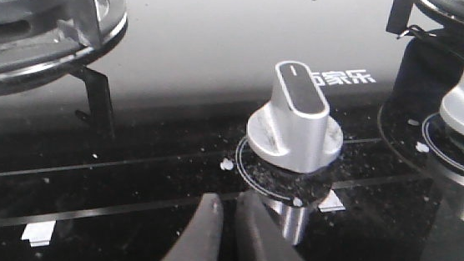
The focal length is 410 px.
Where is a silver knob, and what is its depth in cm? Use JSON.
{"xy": [292, 132], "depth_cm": 16.2}
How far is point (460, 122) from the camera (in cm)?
19.7
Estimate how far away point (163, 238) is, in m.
0.156
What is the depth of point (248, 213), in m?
0.098
